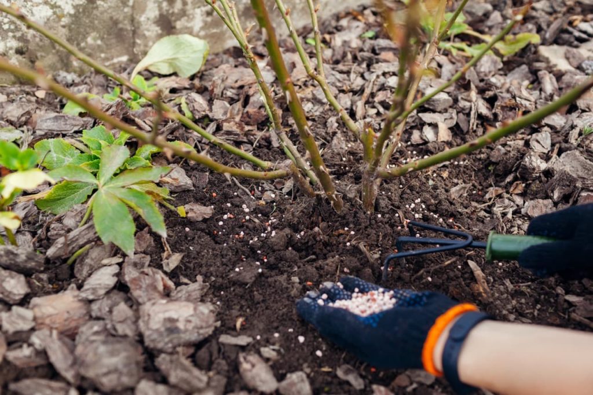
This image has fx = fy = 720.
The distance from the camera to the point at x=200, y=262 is 0.889 metres.
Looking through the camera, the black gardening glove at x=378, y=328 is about 0.781 metres away.
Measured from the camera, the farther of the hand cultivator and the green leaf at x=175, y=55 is the green leaf.
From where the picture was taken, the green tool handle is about 0.815 metres away.
